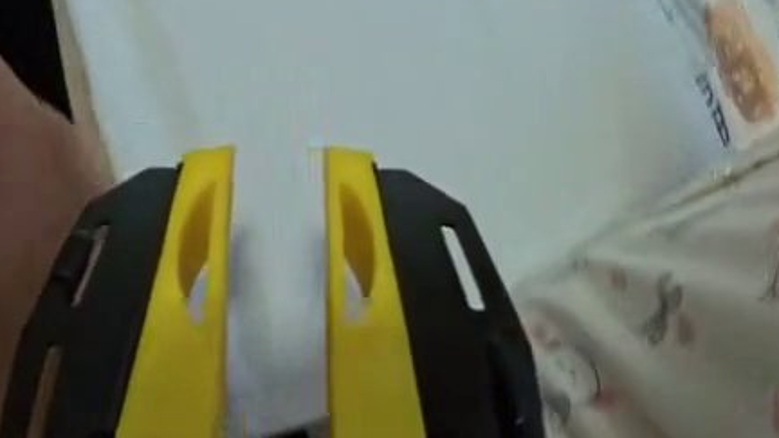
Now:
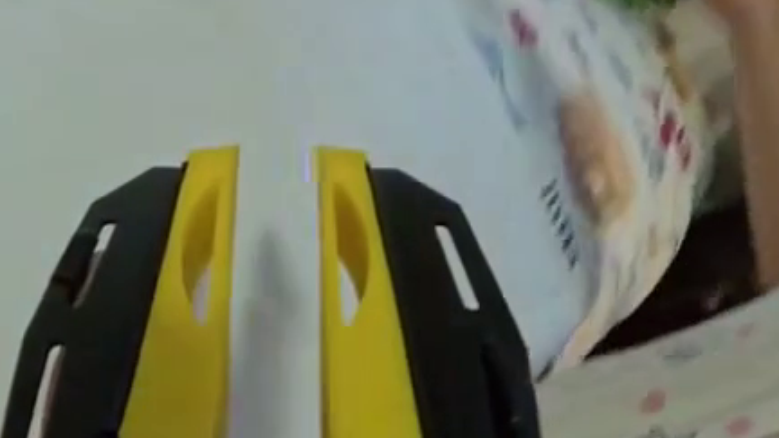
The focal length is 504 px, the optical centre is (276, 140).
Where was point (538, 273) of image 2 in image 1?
[696, 145]
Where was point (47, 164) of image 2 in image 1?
[328, 10]
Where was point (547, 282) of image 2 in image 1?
[703, 156]
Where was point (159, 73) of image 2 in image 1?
out of view
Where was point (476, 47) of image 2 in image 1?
out of view
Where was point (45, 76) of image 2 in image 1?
out of view
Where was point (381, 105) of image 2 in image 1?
out of view
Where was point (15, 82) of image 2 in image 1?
out of view
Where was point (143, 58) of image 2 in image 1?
out of view
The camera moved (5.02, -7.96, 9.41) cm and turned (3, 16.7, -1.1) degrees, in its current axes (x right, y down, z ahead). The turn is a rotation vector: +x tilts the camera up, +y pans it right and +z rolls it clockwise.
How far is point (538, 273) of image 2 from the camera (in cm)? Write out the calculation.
In image 1: (696, 145)
Lens distortion: too large to triangulate
Depth by eye ≈ 39.1 cm
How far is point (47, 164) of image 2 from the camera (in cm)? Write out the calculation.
In image 1: (328, 10)
Lens distortion: too large to triangulate
Depth by eye ≈ 22.8 cm
